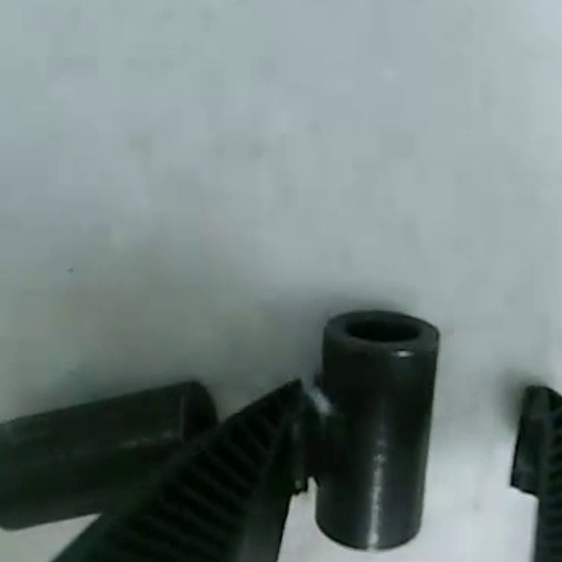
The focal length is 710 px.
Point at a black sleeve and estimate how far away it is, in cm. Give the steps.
Position in the image: (377, 429)
Opposite edges: (358, 548), (382, 311)
Size in pixels = sqrt((382 - 358)^2 + (548 - 311)^2) = 238 px
Actual size ≈ 4.2 cm
Distance from the camera = focal length * actual size / size in pixels = 710 * 4.2 / 238 = 12.5 cm
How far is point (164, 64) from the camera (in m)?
0.12
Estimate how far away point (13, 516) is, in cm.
13.0
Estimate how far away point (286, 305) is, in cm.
13.0
